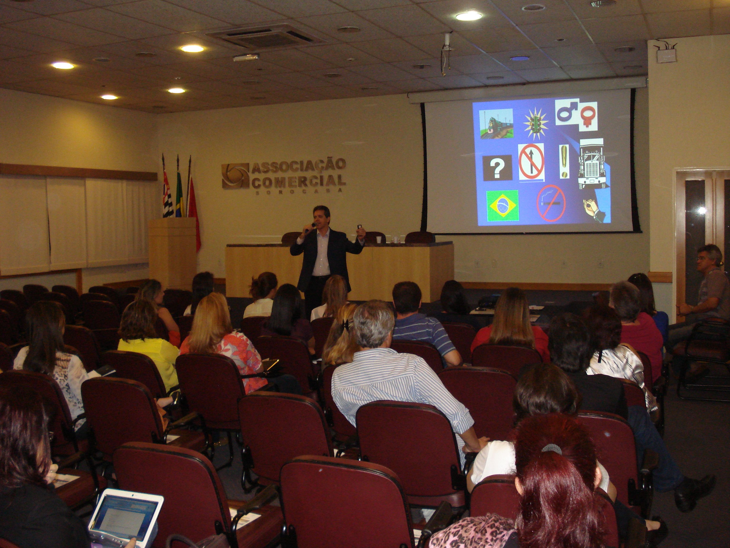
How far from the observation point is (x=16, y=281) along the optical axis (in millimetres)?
10398

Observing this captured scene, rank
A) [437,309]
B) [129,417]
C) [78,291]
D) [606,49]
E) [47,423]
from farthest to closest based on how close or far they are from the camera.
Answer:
[78,291]
[437,309]
[606,49]
[129,417]
[47,423]

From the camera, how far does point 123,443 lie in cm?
239

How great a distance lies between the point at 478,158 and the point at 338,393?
28.6ft

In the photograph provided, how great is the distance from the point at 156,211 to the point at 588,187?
8886 mm

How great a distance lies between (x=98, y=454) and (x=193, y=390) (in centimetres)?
119

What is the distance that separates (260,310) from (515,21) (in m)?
4.30

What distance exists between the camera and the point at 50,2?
5930 millimetres

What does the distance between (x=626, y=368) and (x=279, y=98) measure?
31.7 ft

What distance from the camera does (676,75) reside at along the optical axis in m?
7.32

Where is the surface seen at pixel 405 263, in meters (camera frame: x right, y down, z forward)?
(0.66, -0.17, 9.90)

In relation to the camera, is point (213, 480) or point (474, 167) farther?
point (474, 167)

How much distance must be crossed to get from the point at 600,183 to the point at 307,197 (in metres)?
5.50

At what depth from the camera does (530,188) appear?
10.6m

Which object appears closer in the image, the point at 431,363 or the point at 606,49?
the point at 431,363

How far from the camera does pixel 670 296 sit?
7.46 m

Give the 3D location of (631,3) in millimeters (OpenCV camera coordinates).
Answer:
(2714, -2755, 6234)

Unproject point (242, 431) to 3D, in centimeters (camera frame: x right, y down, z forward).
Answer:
(-57, 74, 287)

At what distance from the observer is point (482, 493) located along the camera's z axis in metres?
1.82

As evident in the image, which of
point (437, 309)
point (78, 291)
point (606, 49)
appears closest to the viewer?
point (606, 49)

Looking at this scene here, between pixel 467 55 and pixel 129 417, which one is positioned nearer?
pixel 129 417

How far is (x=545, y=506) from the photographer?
1.19 metres

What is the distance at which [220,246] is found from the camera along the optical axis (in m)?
13.2
